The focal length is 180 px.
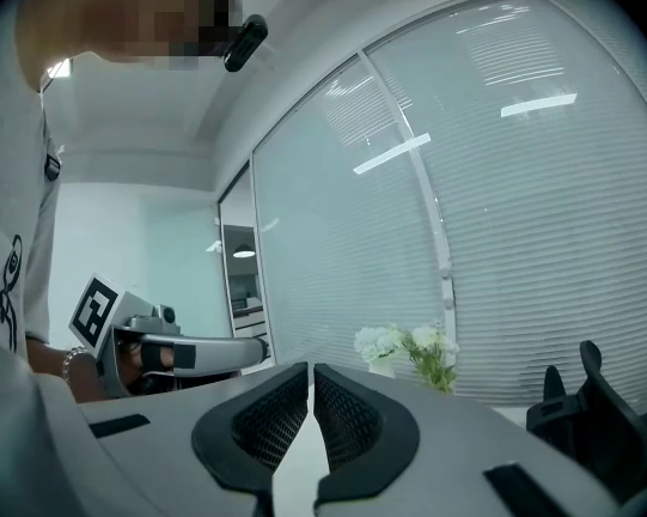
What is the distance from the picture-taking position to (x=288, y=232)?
3.397 feet

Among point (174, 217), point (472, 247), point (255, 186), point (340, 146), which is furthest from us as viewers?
point (174, 217)

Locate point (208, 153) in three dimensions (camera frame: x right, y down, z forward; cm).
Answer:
(-148.6, -141.9, 196.0)

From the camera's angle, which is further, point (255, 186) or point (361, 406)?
point (255, 186)

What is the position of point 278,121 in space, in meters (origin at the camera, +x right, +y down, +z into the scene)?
(-0.308, -0.988, 1.110)

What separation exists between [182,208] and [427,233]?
7.267 ft

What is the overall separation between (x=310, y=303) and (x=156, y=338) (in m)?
0.84

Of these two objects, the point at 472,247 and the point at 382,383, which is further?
the point at 472,247

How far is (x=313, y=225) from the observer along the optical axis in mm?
912

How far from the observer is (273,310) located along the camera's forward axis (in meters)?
1.14

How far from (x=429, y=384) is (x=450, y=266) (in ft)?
1.15

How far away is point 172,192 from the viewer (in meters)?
1.58

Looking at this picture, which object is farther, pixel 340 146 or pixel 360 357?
pixel 340 146

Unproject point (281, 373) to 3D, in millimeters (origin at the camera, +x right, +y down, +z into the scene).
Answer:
(-23, 65, 89)

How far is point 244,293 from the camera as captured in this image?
198.6cm

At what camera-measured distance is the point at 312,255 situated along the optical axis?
91.3cm

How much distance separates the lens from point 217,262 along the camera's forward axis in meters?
1.80

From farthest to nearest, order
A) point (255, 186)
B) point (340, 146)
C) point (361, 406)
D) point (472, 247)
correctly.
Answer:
point (255, 186), point (340, 146), point (472, 247), point (361, 406)

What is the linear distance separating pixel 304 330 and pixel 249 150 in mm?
1480

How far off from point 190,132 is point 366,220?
2.63 m

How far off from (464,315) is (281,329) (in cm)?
98.2

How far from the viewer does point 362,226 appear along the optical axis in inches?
29.08

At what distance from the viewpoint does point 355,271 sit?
757 mm
